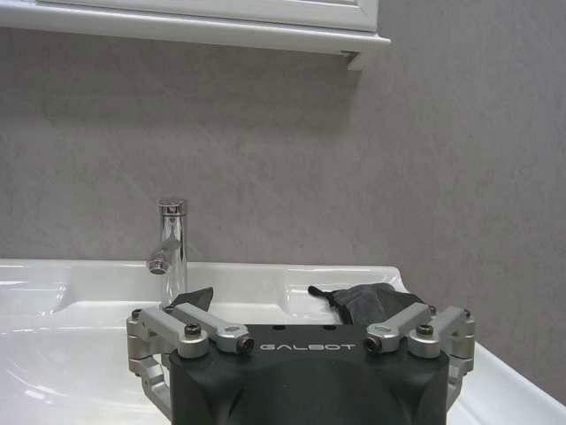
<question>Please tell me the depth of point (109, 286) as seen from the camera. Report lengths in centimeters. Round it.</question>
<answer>60 cm</answer>
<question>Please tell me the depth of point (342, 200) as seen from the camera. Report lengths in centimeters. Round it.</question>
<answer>61 cm</answer>
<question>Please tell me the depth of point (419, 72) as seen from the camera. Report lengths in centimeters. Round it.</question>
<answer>59 cm</answer>
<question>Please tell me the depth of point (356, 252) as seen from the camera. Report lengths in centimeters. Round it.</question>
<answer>62 cm</answer>
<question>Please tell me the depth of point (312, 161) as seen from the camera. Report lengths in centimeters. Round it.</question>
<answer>60 cm</answer>
